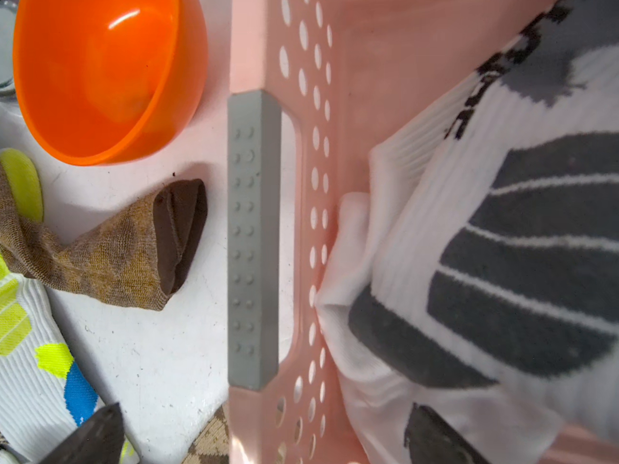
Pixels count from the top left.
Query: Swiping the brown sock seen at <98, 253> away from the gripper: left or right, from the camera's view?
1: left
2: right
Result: 1: left
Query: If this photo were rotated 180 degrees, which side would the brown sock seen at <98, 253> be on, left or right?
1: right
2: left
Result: 1: right
